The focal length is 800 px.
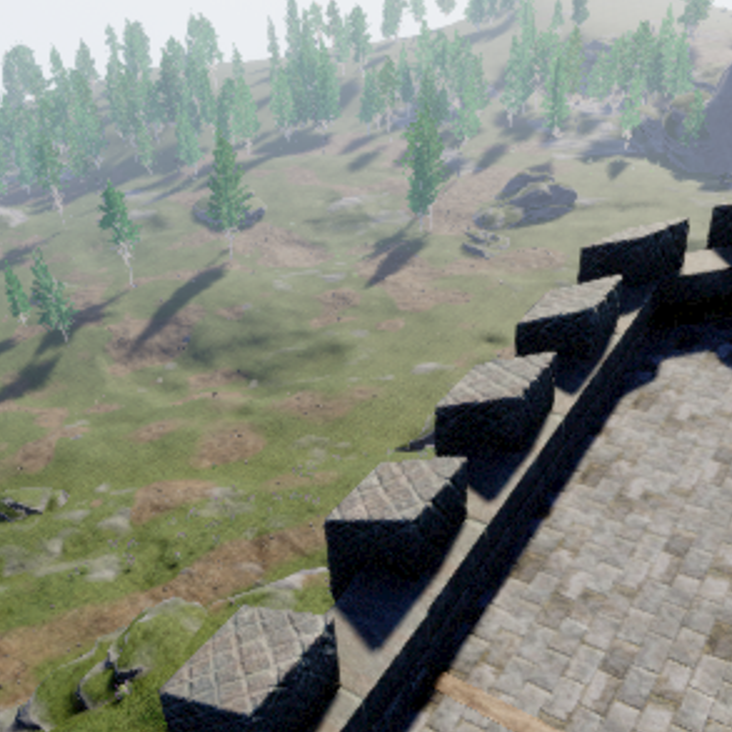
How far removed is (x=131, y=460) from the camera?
59.8 m

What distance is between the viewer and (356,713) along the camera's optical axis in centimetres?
779

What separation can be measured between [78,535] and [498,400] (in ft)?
143

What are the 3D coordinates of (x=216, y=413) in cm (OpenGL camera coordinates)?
(-1301, -418, -6672)

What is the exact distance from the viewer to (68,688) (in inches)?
1184

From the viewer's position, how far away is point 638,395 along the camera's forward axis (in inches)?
569

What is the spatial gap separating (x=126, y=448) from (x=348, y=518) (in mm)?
56094

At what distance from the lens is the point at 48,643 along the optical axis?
37411 mm

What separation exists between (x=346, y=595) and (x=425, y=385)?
57.9 metres

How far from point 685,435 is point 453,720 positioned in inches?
258

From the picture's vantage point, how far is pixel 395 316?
80.8 metres

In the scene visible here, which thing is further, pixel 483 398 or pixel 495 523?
pixel 483 398

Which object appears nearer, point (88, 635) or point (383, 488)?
point (383, 488)

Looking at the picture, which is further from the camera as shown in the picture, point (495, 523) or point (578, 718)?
point (495, 523)

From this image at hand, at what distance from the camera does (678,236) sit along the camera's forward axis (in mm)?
15797

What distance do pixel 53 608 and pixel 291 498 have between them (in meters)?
15.7

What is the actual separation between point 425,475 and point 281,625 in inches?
110

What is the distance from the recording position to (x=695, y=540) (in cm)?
1130

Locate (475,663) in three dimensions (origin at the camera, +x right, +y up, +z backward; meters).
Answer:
(1.23, -3.52, -9.59)

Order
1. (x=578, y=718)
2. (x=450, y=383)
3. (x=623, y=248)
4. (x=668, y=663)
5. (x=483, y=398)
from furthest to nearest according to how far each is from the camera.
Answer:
(x=450, y=383) → (x=623, y=248) → (x=483, y=398) → (x=668, y=663) → (x=578, y=718)

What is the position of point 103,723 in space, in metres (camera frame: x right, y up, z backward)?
(-9.57, -13.05, -27.41)

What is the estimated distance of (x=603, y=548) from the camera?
11215 millimetres

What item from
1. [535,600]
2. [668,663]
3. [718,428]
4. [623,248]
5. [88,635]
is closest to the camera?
[668,663]
